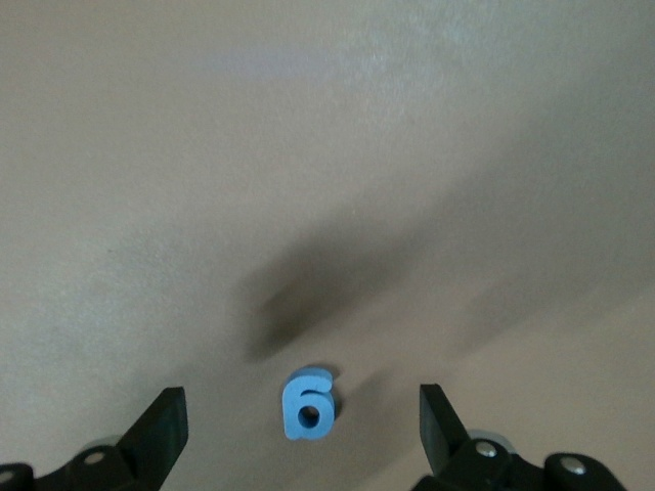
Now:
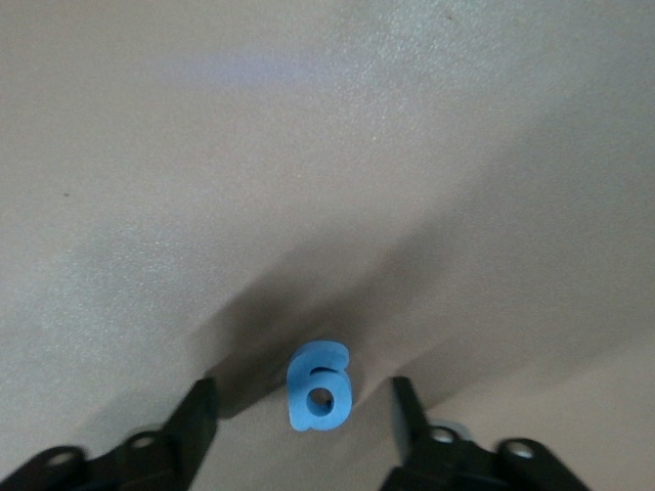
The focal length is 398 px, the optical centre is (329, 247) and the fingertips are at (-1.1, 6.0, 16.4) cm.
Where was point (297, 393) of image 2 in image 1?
[290, 410]
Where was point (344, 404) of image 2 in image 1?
[328, 418]
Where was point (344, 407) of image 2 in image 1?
[328, 420]
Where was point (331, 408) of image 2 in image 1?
[317, 422]
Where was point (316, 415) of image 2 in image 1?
[306, 427]
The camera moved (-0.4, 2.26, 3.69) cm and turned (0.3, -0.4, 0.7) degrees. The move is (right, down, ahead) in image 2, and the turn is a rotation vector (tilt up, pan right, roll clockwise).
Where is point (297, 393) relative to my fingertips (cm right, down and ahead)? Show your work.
Match in image 1: (290, 410)
Lens distortion: small
Without the rotation = (290, 410) rotated by (-0.3, 0.4, -0.7) degrees = (295, 413)
Disparity in y = 413 - 393 = 20 px
Pixels from centre = 413 - 247 = 166 px
Depth = (focal length × move down - pixels from centre × move ahead) / disparity = (398 × 2.26 - 166 × 3.69) / 20 = (899.48 - 612.54) / 20 = 286.94 / 20 = 14.3 cm
Right of the camera = (x - centre x) × depth / focal length = (297 - 329) × 14.3 / 398 = -1.1 cm
Down from the camera = (y - centre y) × depth / focal length = (393 - 247) × 14.3 / 398 = 5.2 cm
Offset = (right, down, depth) - fingertips = (-1.1, 5.2, 14.3) - (-1.1, 6.0, 16.4) = (0.0, -0.8, -2.1) cm
If I closed now, would that point be between the fingertips? yes
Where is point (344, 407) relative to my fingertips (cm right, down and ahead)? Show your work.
Match in image 1: (328, 420)
Lens distortion: small, but the parallax is too slight for a reliable depth
Estimated depth ≈ 14.4 cm
Right of the camera = (x - centre x) × depth / focal length = (344 - 329) × 14.4 / 398 = 0.5 cm
Down from the camera = (y - centre y) × depth / focal length = (407 - 247) × 14.4 / 398 = 5.8 cm
Offset = (right, down, depth) - fingertips = (0.5, 5.8, 14.4) - (-1.1, 6.0, 16.4) = (1.6, -0.2, -2.0) cm
If I closed now, would that point be between the fingertips? yes
